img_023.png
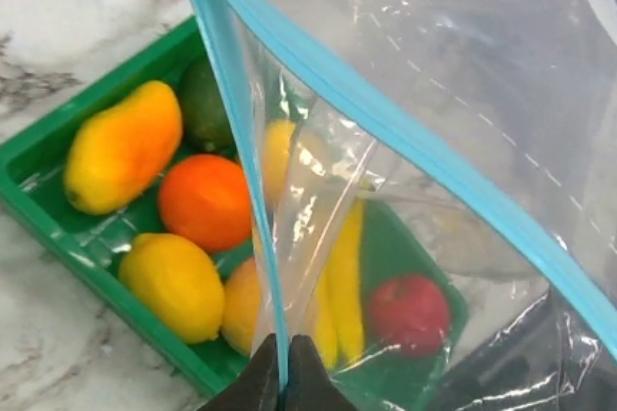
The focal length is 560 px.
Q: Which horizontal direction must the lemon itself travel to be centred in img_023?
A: right
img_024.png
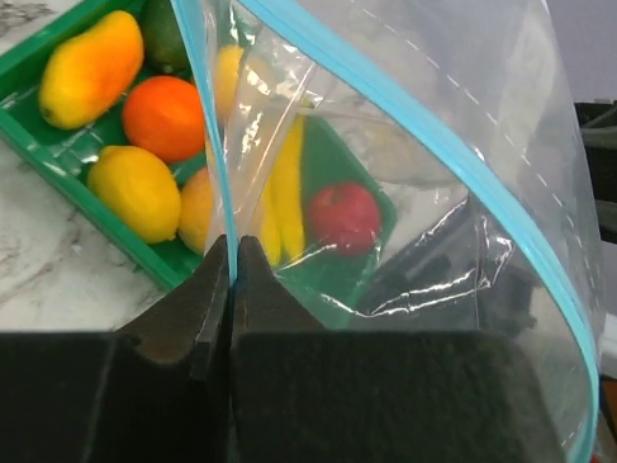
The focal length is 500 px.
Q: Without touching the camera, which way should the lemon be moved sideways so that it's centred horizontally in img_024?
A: right
